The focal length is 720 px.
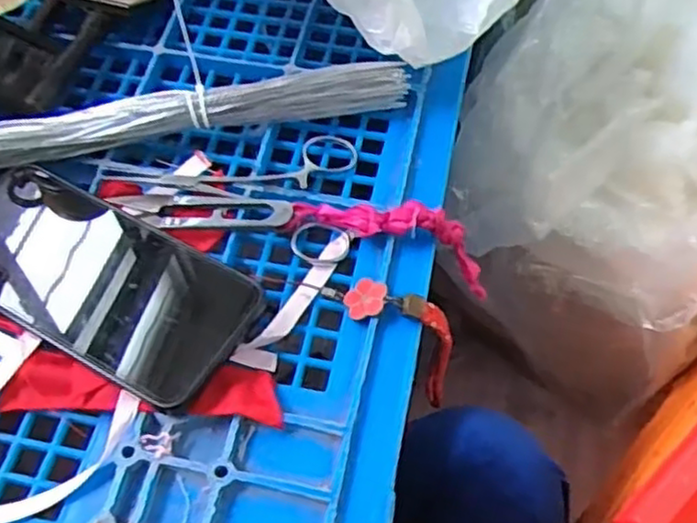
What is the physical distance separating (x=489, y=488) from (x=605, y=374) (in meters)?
0.336

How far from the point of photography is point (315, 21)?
483mm

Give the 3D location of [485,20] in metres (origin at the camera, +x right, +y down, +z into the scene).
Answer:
(0.085, -0.148, 0.448)

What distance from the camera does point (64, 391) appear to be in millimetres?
347

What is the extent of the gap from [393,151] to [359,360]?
13.5 cm

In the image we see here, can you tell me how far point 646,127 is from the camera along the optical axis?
0.626 metres

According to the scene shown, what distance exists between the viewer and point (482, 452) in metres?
0.374

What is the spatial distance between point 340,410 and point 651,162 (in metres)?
0.431

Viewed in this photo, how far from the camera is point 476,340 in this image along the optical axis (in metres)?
0.915

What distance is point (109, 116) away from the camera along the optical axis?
429 mm

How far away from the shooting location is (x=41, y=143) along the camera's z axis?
1.344 feet

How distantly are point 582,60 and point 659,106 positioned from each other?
0.092 m

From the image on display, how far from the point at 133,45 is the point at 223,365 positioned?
23.3 centimetres

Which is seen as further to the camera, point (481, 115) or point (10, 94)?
point (481, 115)

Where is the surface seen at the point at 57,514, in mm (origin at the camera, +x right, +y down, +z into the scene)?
(-131, 114, 325)

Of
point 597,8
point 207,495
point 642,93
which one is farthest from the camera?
point 642,93

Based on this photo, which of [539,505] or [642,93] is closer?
[539,505]

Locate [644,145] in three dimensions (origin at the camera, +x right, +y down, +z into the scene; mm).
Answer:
(262, -102, 632)

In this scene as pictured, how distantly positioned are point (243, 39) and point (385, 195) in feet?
0.503

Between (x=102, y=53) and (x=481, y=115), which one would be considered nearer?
(x=102, y=53)

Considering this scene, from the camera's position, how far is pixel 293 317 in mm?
374

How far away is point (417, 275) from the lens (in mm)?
391

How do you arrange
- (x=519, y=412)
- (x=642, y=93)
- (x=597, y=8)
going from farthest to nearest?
(x=519, y=412)
(x=642, y=93)
(x=597, y=8)
